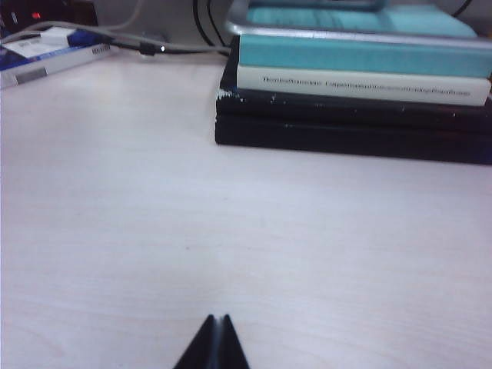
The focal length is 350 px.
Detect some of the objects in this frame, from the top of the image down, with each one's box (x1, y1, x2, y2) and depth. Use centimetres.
1. silver metal tray: [226, 0, 492, 50], 36.0 cm
2. white cable: [101, 0, 145, 31], 54.7 cm
3. teal book: [240, 5, 492, 78], 34.3 cm
4. white book: [0, 38, 115, 89], 46.0 cm
5. black cable: [105, 40, 212, 55], 52.4 cm
6. white book: [237, 65, 491, 106], 34.6 cm

